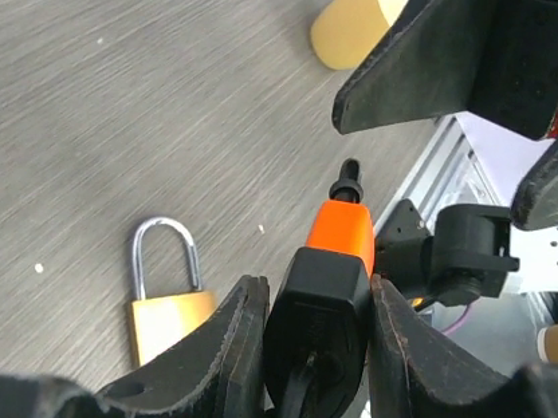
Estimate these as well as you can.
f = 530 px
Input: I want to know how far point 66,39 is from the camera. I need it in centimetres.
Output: Point 66,39 sits about 38.6 centimetres away.
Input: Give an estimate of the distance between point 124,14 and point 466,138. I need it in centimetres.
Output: Around 53.7 centimetres, point to point.
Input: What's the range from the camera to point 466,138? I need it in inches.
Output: 30.5 inches, roughly.
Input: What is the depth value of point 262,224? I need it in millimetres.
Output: Depth: 471 millimetres.
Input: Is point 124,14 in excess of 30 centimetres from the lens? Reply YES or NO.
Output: YES
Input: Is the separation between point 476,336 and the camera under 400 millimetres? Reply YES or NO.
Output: NO
